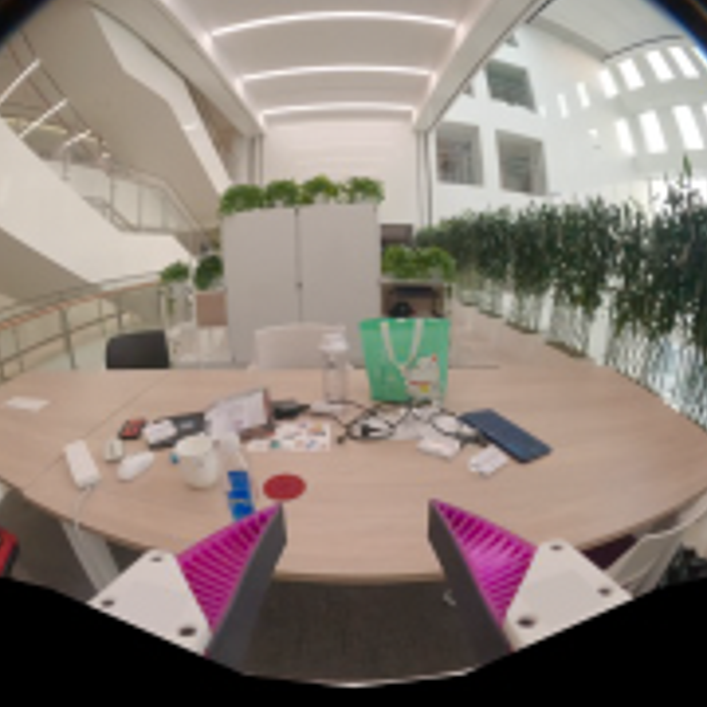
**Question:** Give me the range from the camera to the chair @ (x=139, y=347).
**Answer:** About 178.3 centimetres

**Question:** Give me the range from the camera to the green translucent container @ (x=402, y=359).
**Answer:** About 103.3 centimetres

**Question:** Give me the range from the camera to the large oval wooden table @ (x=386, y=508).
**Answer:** About 60.2 centimetres

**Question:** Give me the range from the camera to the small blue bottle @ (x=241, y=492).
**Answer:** About 49.7 centimetres

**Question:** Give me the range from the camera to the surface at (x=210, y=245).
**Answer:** About 661.6 centimetres

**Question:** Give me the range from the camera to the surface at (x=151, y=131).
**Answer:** About 386.9 centimetres

